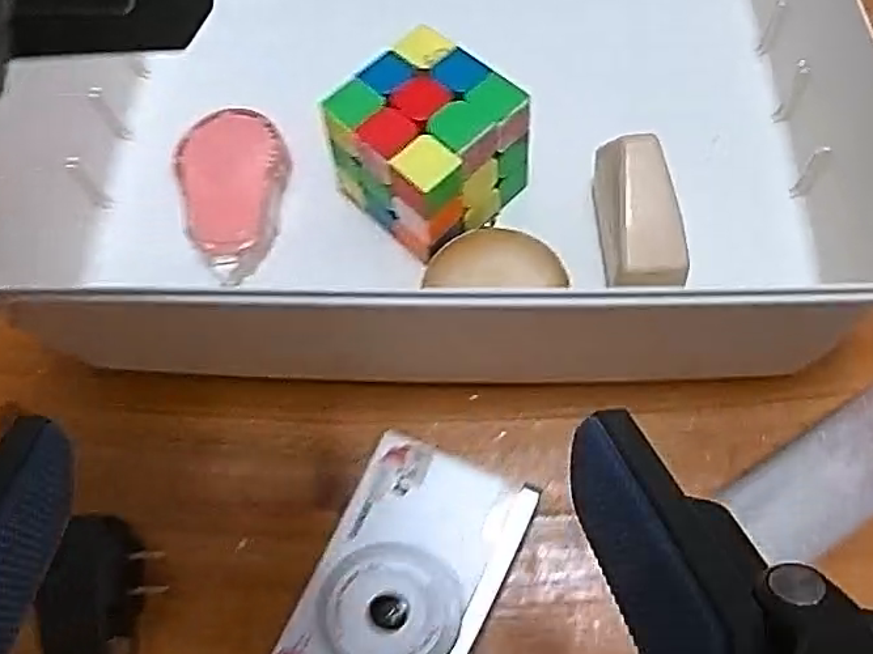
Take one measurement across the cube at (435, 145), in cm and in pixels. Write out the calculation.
True size ≈ 7.3 cm
Edges: (354, 75), (506, 206)
Apparent size = √((506 − 354)² + (206 − 75)²) = 201 px
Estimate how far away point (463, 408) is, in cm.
26.8
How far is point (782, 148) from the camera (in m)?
0.287
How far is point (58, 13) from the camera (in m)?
0.076
